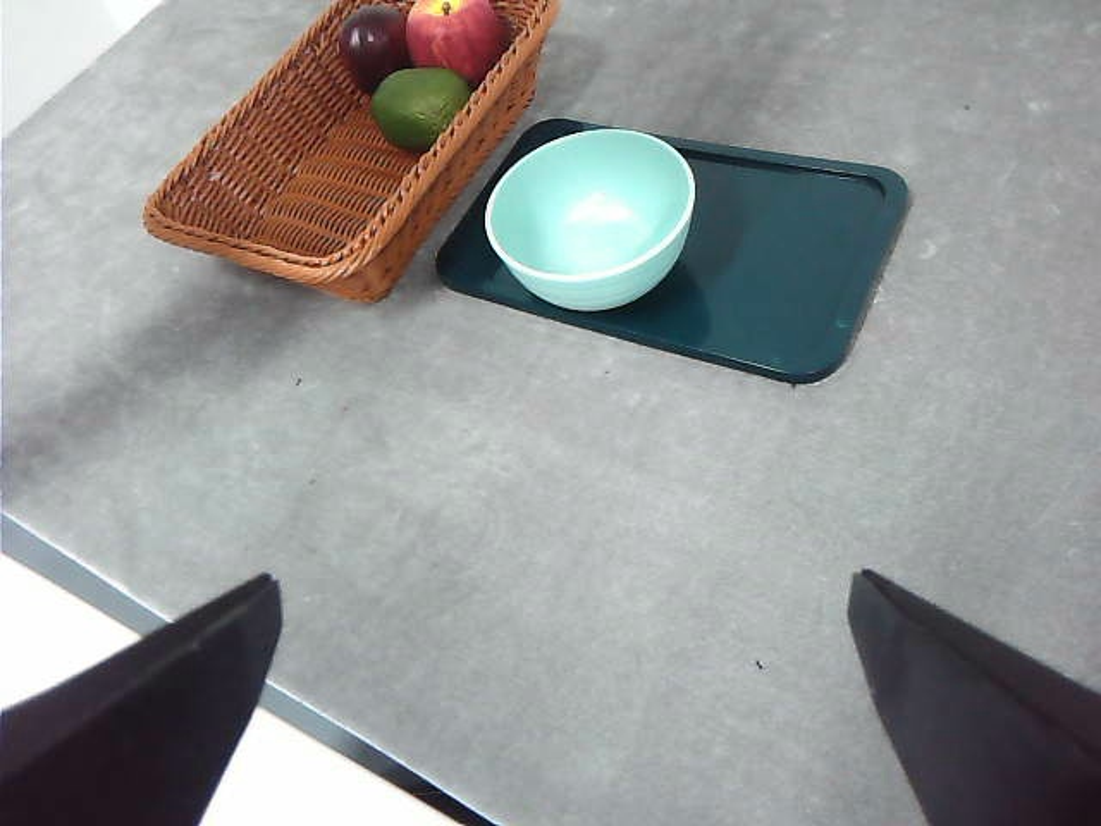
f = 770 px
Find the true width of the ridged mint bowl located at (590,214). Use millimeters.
The ridged mint bowl located at (590,214) has a width of 120 millimeters.

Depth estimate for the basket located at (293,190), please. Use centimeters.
In camera coordinates, the basket located at (293,190) has a depth of 57.7 centimeters.

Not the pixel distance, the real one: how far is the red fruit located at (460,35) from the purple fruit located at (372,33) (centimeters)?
A string stretched from the red fruit located at (460,35) to the purple fruit located at (372,33) would measure 7.1 centimeters.

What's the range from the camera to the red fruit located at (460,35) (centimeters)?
The z-distance from the camera to the red fruit located at (460,35) is 53.7 centimeters.

